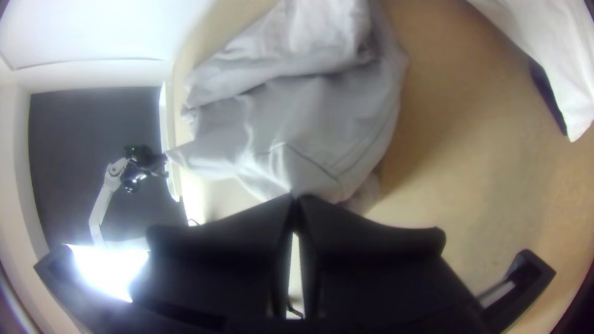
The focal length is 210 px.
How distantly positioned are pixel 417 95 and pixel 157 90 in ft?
6.412

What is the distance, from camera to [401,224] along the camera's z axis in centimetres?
19.4

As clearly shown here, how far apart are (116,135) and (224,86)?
164.8cm

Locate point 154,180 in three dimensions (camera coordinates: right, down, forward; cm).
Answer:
(-110.2, 29.6, 135.0)

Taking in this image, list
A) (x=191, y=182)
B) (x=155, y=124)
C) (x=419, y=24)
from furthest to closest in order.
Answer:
(x=155, y=124) → (x=191, y=182) → (x=419, y=24)

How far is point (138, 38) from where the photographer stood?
76.0 cm

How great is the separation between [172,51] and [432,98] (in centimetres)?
131.0

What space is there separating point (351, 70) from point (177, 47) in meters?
1.185

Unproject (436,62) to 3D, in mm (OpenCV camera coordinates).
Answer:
(130, -75, 158)

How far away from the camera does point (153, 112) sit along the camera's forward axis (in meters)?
1.516

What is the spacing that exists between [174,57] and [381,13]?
4.316 feet

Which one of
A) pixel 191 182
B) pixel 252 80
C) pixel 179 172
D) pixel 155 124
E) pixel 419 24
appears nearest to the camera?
pixel 419 24

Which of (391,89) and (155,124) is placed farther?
(155,124)

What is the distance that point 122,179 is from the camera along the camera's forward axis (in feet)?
1.540

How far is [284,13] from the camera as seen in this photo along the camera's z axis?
0.787 ft

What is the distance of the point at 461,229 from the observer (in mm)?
148

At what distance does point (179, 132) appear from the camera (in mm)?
712

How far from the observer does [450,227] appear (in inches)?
6.16

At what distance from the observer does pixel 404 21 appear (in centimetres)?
17.1

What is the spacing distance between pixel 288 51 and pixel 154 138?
1758 mm

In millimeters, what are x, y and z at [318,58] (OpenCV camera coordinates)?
(21, -84, 203)

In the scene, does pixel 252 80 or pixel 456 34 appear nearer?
pixel 456 34

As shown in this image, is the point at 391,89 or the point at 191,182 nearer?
the point at 391,89
